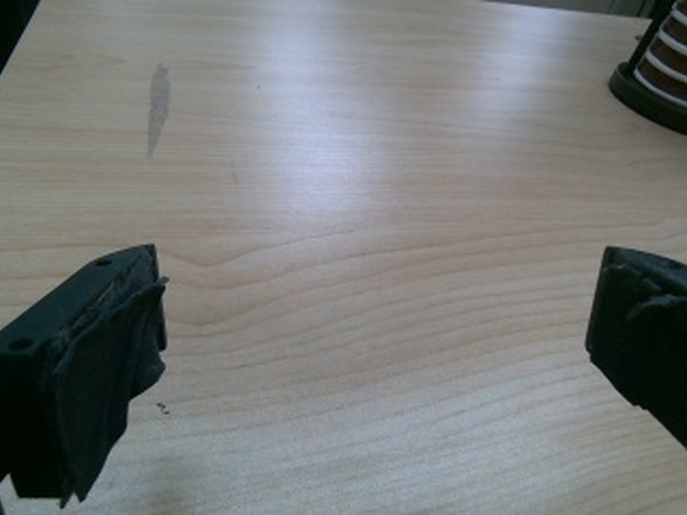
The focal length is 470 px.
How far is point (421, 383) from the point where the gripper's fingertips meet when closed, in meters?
0.047

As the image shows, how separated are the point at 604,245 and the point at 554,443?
0.110 meters

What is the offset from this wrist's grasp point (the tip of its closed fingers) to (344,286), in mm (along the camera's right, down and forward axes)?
(-6, 3, 53)

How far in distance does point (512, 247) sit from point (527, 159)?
0.264 feet

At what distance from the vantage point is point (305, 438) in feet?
0.409

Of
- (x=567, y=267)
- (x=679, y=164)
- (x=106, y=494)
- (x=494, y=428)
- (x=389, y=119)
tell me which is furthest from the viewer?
(x=679, y=164)

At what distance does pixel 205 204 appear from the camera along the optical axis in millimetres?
185

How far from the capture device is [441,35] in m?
0.379

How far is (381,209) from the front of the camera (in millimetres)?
202

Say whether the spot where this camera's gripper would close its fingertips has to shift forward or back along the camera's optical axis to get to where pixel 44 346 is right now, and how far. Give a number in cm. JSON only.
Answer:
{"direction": "back", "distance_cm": 5.5}

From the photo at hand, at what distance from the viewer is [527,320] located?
17.0 centimetres

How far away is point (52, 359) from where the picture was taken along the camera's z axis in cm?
6.0

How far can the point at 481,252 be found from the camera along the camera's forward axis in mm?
194

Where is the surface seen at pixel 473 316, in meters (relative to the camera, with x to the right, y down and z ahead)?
(0.046, 0.021, 0.167)

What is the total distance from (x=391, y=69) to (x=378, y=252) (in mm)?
179

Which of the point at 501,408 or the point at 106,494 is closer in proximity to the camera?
the point at 106,494

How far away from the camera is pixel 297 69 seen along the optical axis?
0.942ft

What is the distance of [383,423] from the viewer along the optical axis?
0.433 feet

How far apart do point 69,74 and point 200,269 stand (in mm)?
159

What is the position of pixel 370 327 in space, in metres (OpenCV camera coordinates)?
(0.009, 0.023, 0.156)

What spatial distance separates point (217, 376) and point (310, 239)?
0.222ft

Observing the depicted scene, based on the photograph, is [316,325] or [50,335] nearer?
[50,335]

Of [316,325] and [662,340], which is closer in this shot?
[662,340]

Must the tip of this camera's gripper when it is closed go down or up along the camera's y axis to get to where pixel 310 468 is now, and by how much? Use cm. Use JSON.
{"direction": "down", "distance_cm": 4.7}

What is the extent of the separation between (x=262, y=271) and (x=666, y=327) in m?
0.120

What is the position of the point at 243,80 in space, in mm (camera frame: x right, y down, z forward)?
(-57, -101, 265)

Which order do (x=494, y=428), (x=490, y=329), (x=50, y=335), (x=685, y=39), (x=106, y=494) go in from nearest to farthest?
1. (x=50, y=335)
2. (x=106, y=494)
3. (x=494, y=428)
4. (x=490, y=329)
5. (x=685, y=39)
